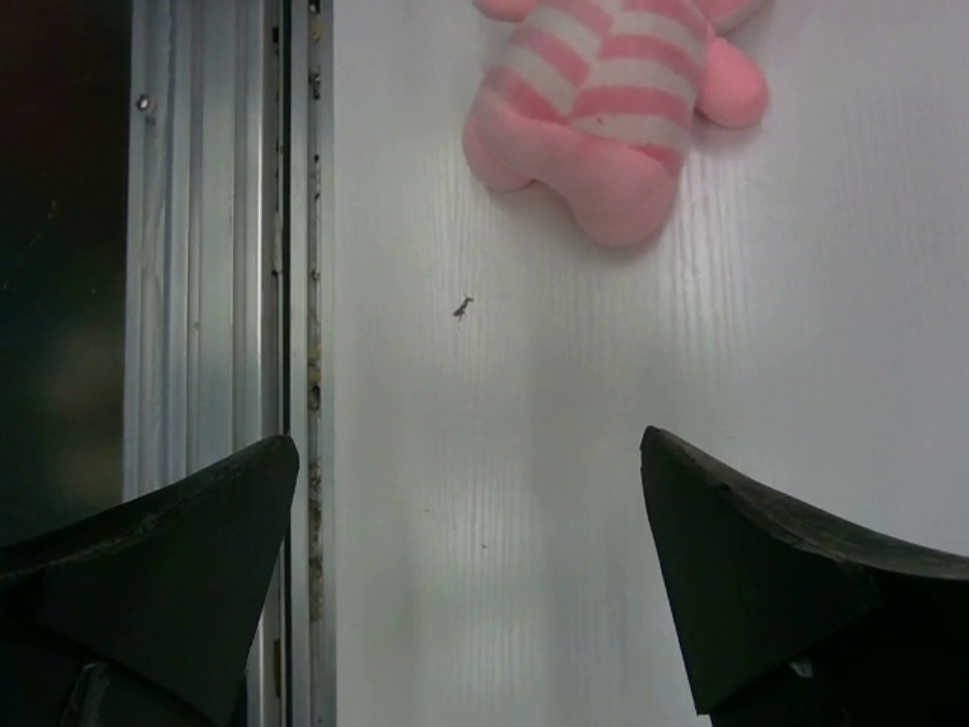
1. What depth does the camera see the pink plush at (x=594, y=91) at?
a. 8.4 inches b. 15.0 inches
a. 8.4 inches
2. On which side, left or right, of the fingers is the pink plush at (x=594, y=91)?
a. left b. right
b. right
